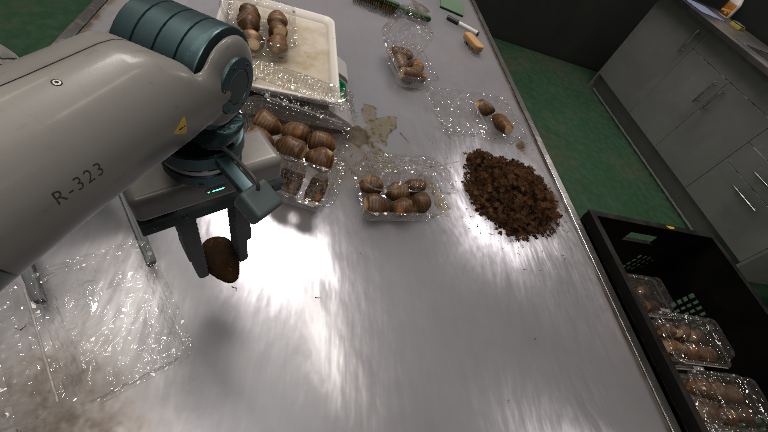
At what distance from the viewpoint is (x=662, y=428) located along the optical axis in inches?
24.68

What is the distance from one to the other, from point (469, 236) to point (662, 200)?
8.953 feet

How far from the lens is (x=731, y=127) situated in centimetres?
242.7

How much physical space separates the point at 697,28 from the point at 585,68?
125.0 centimetres

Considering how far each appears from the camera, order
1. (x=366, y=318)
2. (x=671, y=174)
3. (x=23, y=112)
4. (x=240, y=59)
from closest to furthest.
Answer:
(x=23, y=112) → (x=240, y=59) → (x=366, y=318) → (x=671, y=174)

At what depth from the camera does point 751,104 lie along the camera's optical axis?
2.341 metres

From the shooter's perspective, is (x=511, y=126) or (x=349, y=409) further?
(x=511, y=126)

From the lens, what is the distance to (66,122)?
0.163m

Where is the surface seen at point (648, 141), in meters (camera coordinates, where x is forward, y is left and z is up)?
(3.032, -2.123, 0.598)

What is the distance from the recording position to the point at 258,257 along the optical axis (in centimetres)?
57.9

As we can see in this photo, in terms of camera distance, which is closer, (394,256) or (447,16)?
(394,256)

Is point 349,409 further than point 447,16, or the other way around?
point 447,16

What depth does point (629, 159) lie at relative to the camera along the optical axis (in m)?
2.984

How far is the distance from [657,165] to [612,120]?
0.627 meters

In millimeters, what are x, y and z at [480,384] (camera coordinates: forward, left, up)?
(570, -146, -254)

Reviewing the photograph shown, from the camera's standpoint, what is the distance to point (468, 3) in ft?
5.294

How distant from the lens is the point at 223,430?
0.434m

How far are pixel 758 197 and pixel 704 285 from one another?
185.8 centimetres

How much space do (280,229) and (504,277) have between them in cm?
42.2

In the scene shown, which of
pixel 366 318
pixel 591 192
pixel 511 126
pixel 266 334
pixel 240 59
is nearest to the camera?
pixel 240 59

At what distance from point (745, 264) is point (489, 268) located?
249.7cm

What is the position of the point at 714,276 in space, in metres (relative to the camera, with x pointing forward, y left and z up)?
(0.988, -0.865, -0.158)

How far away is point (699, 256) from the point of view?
102.9 cm
